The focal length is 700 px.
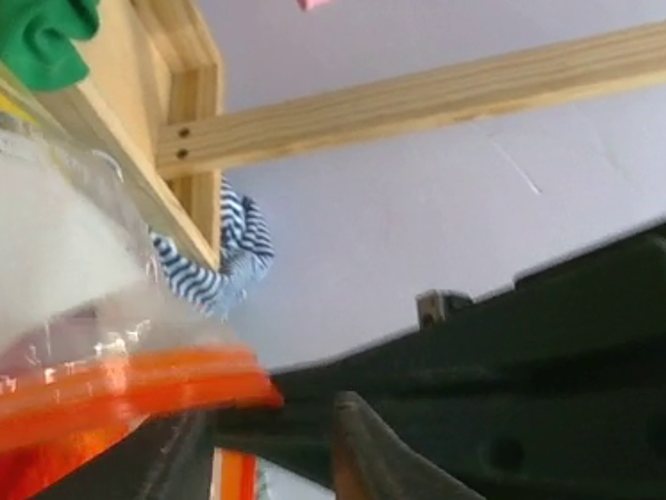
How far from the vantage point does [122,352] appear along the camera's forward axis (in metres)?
0.130

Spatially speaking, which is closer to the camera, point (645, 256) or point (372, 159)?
point (645, 256)

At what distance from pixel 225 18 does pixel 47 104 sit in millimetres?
431

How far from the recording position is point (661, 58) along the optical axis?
0.536 metres

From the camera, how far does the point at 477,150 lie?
732 millimetres

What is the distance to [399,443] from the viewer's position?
109 millimetres

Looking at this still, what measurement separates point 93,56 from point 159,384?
445 millimetres

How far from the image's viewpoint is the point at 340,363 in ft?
0.548

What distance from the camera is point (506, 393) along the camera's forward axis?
0.161 m

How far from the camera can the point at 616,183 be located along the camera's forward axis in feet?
2.320

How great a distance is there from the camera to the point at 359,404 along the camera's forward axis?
13.1 centimetres

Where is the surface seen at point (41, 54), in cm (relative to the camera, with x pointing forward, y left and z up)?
(33.1, 13.9, 9.3)

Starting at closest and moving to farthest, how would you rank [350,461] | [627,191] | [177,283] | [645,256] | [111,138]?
[350,461], [645,256], [111,138], [177,283], [627,191]

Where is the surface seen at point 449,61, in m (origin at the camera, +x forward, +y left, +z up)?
(0.740, -0.116, 0.190)

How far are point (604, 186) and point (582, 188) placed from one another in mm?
20

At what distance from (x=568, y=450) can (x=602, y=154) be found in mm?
615

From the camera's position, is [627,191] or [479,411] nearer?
[479,411]

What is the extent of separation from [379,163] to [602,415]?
613 millimetres

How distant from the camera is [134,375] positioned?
12.4 centimetres

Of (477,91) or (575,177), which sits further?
(575,177)

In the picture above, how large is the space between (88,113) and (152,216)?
100 mm

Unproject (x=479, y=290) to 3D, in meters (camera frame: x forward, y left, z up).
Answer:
(0.726, -0.148, -0.042)

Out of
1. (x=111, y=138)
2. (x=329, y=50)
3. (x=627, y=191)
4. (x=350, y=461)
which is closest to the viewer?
(x=350, y=461)
